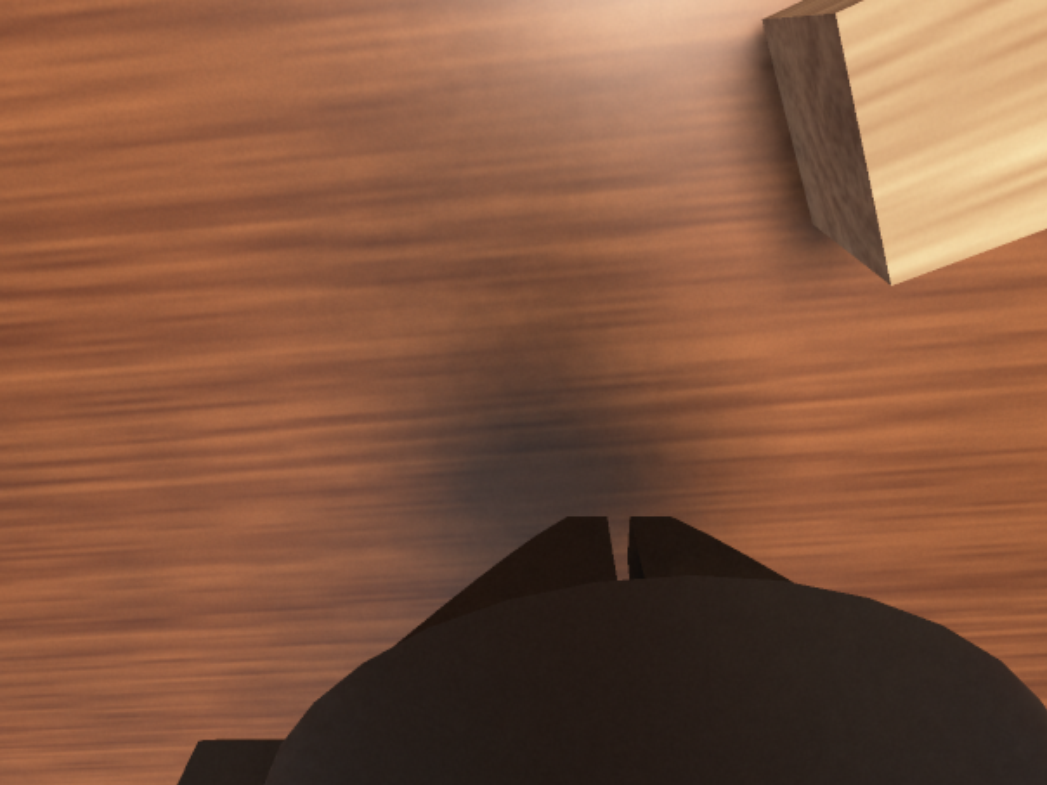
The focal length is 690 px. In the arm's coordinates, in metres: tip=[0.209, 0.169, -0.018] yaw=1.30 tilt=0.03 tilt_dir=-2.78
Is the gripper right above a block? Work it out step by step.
Block: pixel (943, 122)
Going straight down, the gripper lands at: (599, 341)
Error right in the image ~ 0.052 m
Error up in the image ~ 0.057 m
Image right, in the arm's axes = (cos(yaw), sin(yaw)) = (cos(1.30), sin(1.30)) = (0.267, 0.964)
Image up, in the arm's axes = (-sin(yaw), cos(yaw)) = (-0.964, 0.267)
Move = error right * image right + error up * image up = 0.052 * (0.267, 0.964) + 0.057 * (-0.964, 0.267) = (-0.041, 0.065) m
Goal = tip + move = (0.209, 0.169) + (-0.041, 0.065) = (0.168, 0.234) m
Distance to move = sqrt((-0.041)**2 + 0.065**2) = 0.077 m
Lined up (within 0.02 m)? 0.077 >= 0.02, so no
